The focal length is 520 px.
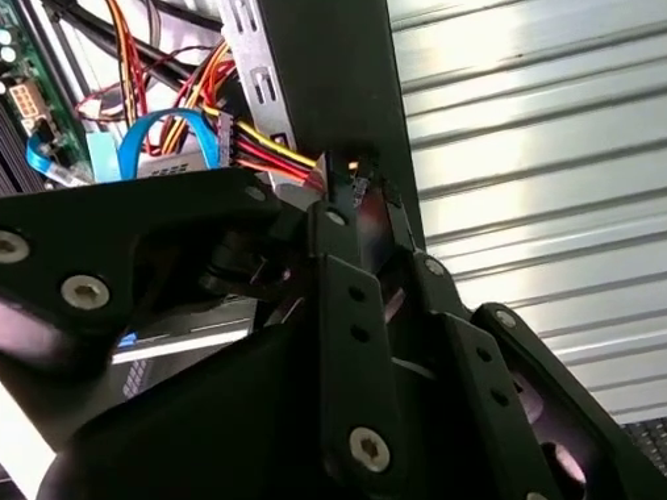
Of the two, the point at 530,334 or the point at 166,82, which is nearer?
the point at 530,334

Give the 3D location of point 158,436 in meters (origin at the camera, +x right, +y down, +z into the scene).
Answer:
(-0.021, 0.022, 0.062)

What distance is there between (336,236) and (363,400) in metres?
0.053

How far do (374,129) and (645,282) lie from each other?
1.195ft

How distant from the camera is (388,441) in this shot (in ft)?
0.226

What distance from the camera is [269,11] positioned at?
0.147 m

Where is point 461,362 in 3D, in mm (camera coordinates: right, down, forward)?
(22, 19, 92)

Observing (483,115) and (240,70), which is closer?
(240,70)

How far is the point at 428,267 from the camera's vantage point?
12.5cm

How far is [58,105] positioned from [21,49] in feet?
0.119

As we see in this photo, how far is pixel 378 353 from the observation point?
8.3cm

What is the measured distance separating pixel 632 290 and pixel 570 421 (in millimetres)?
390

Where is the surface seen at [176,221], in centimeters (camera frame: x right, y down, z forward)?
(-2.8, -0.5, 9.2)

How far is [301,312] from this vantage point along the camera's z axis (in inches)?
3.81

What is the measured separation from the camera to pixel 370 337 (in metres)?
0.085

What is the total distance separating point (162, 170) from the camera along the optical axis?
32.7 centimetres

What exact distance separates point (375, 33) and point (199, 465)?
130 millimetres

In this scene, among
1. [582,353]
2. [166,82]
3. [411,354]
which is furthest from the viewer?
[582,353]

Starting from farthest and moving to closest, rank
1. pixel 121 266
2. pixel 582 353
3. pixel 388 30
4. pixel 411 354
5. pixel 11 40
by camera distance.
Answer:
pixel 582 353 > pixel 11 40 > pixel 388 30 > pixel 411 354 > pixel 121 266

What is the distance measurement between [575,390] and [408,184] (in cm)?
9.0

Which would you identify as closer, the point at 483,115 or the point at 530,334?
the point at 530,334

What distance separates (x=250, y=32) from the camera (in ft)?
0.503

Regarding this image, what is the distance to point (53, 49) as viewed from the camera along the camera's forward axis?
0.300m
